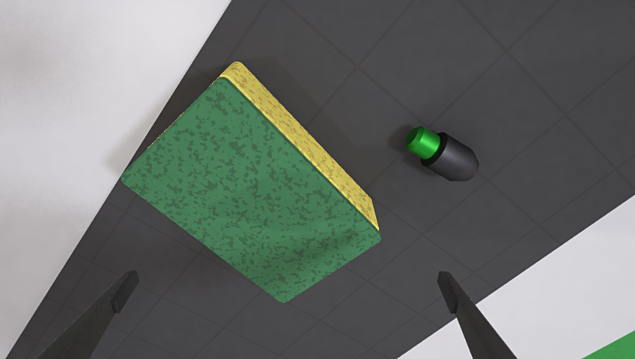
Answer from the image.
<question>To grab the sponge located at (x=255, y=188), do I steer left or right? Tell me briefly.</question>
<answer>The sponge located at (x=255, y=188)? left.</answer>
<question>How far does the plug located at (x=442, y=154) lie from the point of view of this shot? Answer in a sentence.</question>
<answer>I'd estimate 17.5 cm.</answer>
<question>From where the fingers are now, what move reaches the spot at pixel (x=526, y=168)? Give all three directions. Answer in a sentence.</question>
<answer>12.6 cm right, 0.6 cm up and 8.0 cm forward to get there.</answer>
<question>the move, not forward, that aims the claw at the plug located at (x=442, y=154)? Reply in plain English.</question>
<answer>7.1 cm right and 2.3 cm up to line up with the plug located at (x=442, y=154).</answer>
<question>relative position of the spot at pixel (x=566, y=76) wrt fingertips in gripper coords
Answer in a sentence.</question>
<answer>Move the gripper 13.1 cm right, 5.6 cm up and 7.7 cm forward.</answer>
<question>Tell me the end-effector-frame translation to the spot at pixel (x=189, y=141). Answer in a sentence.</question>
<answer>Travel 4.3 cm left, 3.6 cm up and 4.1 cm forward.</answer>
<question>What's the approach-axis offset to the sponge located at (x=255, y=188) from the fingertips? Tell me briefly.</question>
<answer>About 4.2 cm.</answer>
